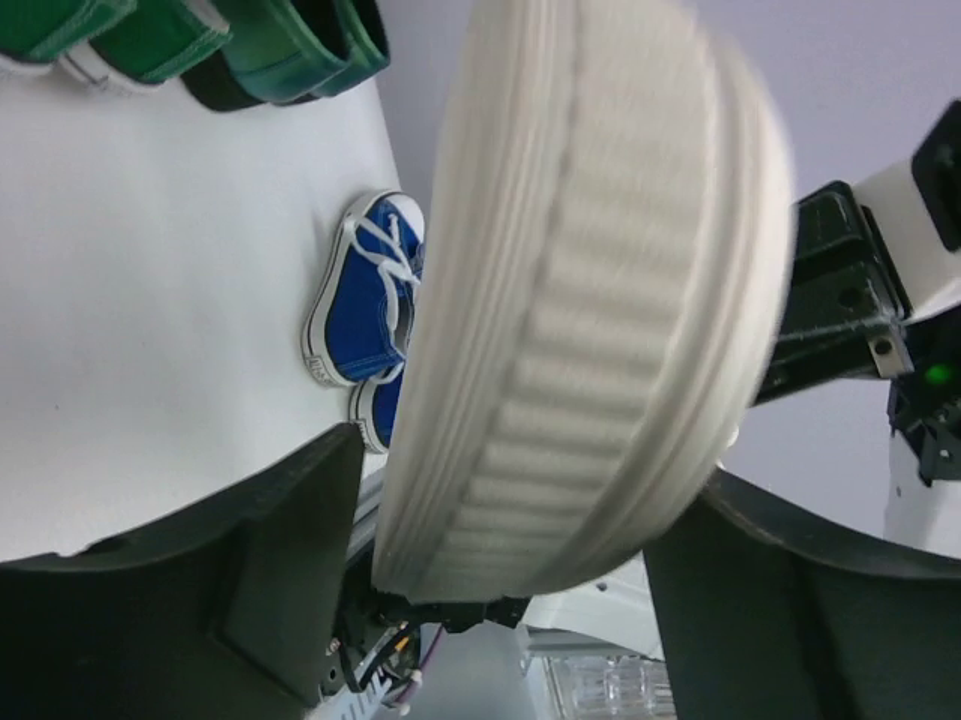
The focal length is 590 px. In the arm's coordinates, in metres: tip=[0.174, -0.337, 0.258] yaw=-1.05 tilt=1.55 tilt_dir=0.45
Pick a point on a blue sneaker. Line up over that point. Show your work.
Blue sneaker: at (358, 326)
Where the gripper would land: left of the picture
Error right in the picture ~ 0.167 m
Error up in the picture ~ 0.220 m
Picture right, in the arm's axes = (cos(yaw), sin(yaw)) = (cos(-1.05), sin(-1.05)) = (0.498, -0.867)
Picture up, in the arm's axes = (-sin(yaw), cos(yaw)) = (0.867, 0.498)
Move = error right * picture right + error up * picture up = 0.167 * (0.498, -0.867) + 0.220 * (0.867, 0.498) = (0.274, -0.035) m
Target = tip + move = (0.174, -0.337) + (0.274, -0.035) = (0.448, -0.372) m
Length of the move = sqrt(0.274**2 + (-0.035)**2) = 0.276 m
Lined up before moving (within 0.02 m)? 0.276 >= 0.02, so no
